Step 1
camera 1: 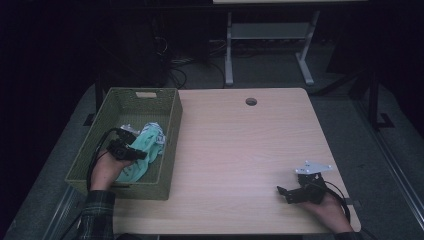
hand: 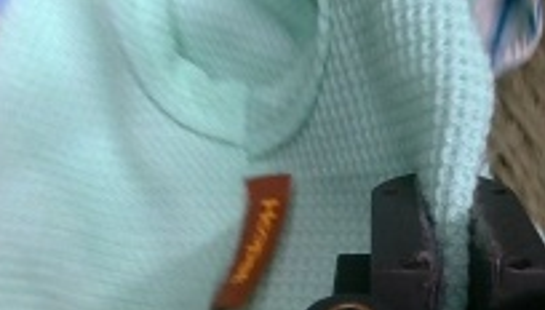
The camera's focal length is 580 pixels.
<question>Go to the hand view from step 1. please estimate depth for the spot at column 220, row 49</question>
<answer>5.6 in</answer>
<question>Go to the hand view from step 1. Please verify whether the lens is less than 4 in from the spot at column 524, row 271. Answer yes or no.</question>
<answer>yes</answer>
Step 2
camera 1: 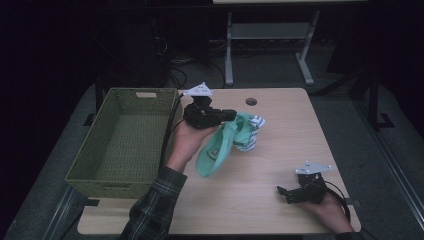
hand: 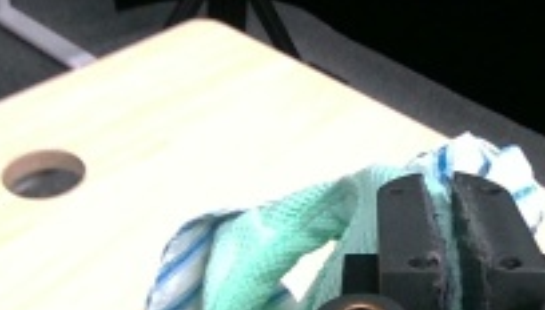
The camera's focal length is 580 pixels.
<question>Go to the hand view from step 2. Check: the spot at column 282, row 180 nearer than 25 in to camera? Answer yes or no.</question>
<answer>yes</answer>
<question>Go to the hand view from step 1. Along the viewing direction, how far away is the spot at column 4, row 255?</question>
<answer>5.1 in</answer>
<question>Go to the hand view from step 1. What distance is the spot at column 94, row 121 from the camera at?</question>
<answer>5.5 in</answer>
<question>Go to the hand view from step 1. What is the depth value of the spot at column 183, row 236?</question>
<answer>5.2 in</answer>
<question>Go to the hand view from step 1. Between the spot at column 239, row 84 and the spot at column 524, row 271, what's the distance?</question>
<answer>3.5 in</answer>
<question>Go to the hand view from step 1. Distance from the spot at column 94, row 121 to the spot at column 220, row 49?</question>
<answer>1.3 in</answer>
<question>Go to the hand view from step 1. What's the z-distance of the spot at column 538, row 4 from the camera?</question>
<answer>5.5 in</answer>
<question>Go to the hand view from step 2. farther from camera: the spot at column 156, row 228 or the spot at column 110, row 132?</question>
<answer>the spot at column 110, row 132</answer>
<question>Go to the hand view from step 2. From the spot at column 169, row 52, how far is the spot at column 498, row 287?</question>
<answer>20.3 in</answer>
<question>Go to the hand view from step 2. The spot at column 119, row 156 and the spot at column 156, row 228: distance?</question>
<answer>3.0 in</answer>
